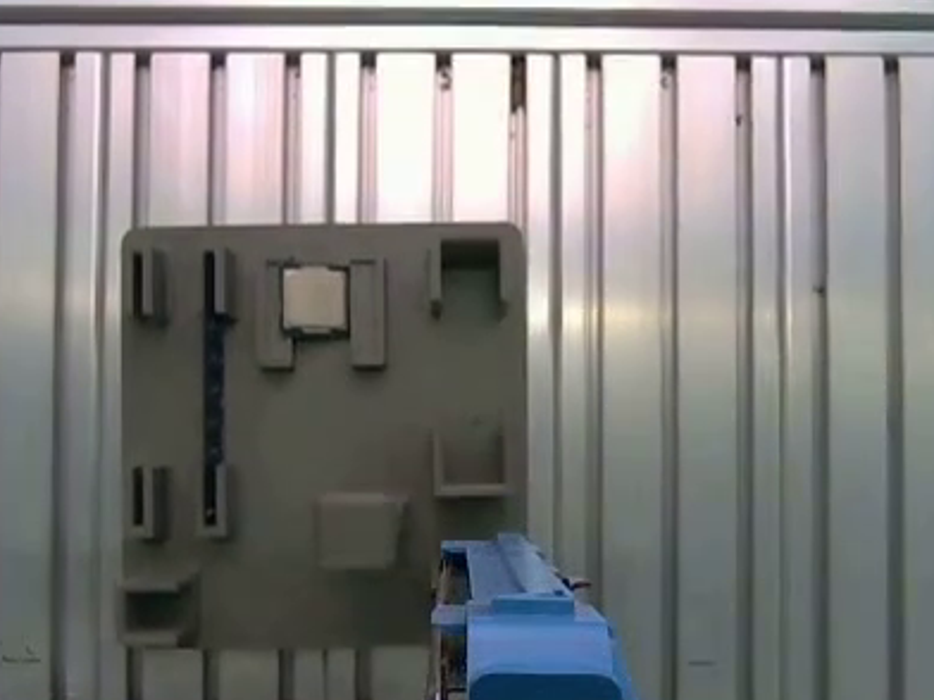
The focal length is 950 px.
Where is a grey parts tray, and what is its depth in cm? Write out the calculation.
Position in the image: (325, 384)
Opposite edges: (324, 227), (324, 646)
Size in pixels = 646 - 227 = 419 px
Real size ≈ 21.6 cm
Depth = focal length × real size / size in pixels = 950 × 21.6 / 419 = 49.0 cm
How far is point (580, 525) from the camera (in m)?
0.496
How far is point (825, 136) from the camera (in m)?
0.505
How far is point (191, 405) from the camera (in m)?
0.487
